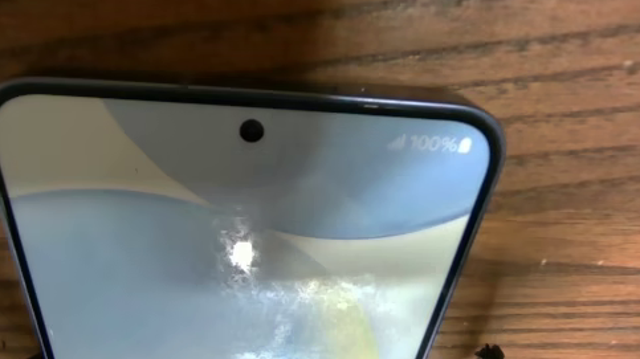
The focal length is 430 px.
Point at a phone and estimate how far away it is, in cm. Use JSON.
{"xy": [241, 223], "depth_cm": 7.2}
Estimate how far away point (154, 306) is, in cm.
8.1
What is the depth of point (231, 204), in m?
0.070
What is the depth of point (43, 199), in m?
0.069
